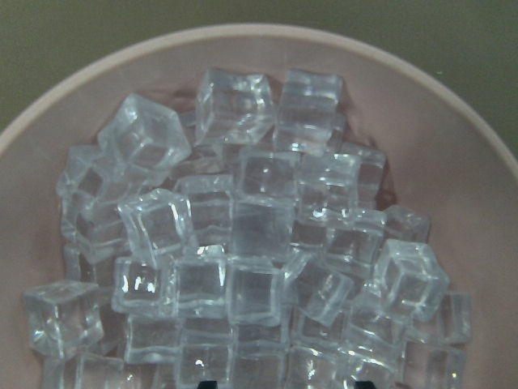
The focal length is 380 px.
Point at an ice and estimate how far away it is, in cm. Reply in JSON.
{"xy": [235, 104], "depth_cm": 13.5}
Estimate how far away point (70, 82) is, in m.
0.105
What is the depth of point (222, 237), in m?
0.150
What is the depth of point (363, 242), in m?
0.155
